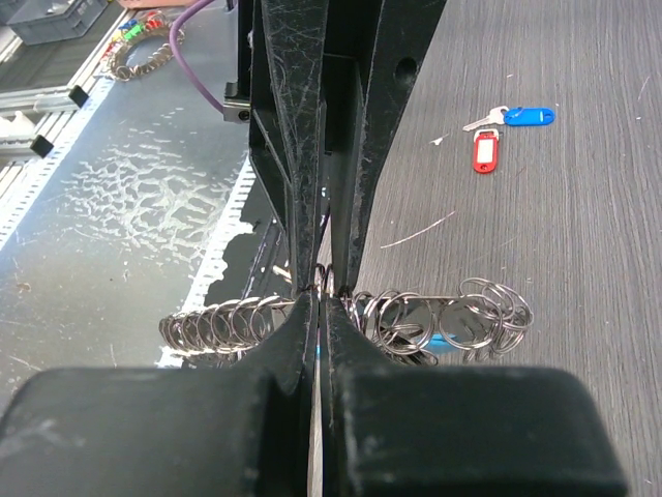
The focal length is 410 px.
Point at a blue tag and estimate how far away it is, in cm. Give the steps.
Location: (522, 116)
Edge pixels: (504, 117), (554, 117)
Apparent size = 554 - 504 = 50 px
Actual size ≈ 4.9 cm
Depth = focal length · actual size / apparent size = 410 · 4.9 / 50 = 40.2 cm
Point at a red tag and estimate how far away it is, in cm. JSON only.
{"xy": [486, 139], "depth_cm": 42.2}
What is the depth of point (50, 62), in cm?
273.2
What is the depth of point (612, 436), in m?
0.275
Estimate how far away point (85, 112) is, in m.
0.681
